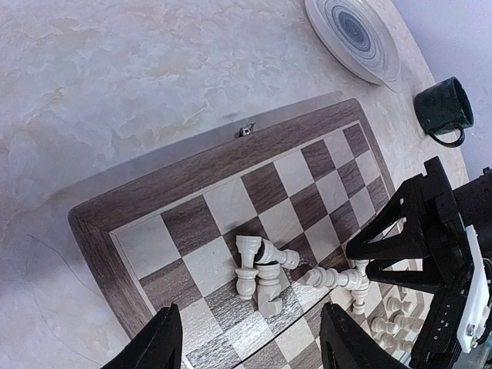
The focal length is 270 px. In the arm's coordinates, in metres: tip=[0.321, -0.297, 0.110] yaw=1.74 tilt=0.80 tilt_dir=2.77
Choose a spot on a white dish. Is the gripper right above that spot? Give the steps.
White dish: pixel (349, 27)
Where the gripper would land: (193, 288)
Offset right in the image: about 0.214 m
Offset up in the image: about 0.313 m
Image right, in the arm's axes = (cos(yaw), sin(yaw)) = (cos(1.74), sin(1.74)) = (-0.168, 0.986)
Image up, in the arm's axes = (-sin(yaw), cos(yaw)) = (-0.986, -0.168)
Move = offset right * image right + offset up * image up = 0.214 * (-0.168, 0.986) + 0.313 * (-0.986, -0.168) = (-0.345, 0.158) m
New position = tip + move = (0.321, -0.297) + (-0.345, 0.158) = (-0.024, -0.139) m
Length of the move = sqrt((-0.345)^2 + 0.158^2) = 0.379 m
Lined up (within 0.02 m)? 0.379 >= 0.02, so no
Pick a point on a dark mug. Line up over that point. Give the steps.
Dark mug: pixel (443, 109)
Where the gripper would land: (193, 288)
Offset right in the image: about 0.378 m
Offset up in the image: about 0.210 m
Image right, in the arm's axes = (cos(yaw), sin(yaw)) = (cos(1.74), sin(1.74)) = (-0.168, 0.986)
Image up, in the arm's axes = (-sin(yaw), cos(yaw)) = (-0.986, -0.168)
Move = offset right * image right + offset up * image up = 0.378 * (-0.168, 0.986) + 0.210 * (-0.986, -0.168) = (-0.271, 0.337) m
New position = tip + move = (0.321, -0.297) + (-0.271, 0.337) = (0.050, 0.040) m
Length of the move = sqrt((-0.271)^2 + 0.337^2) = 0.432 m
Already lined up (within 0.02 m)? 0.432 >= 0.02, so no
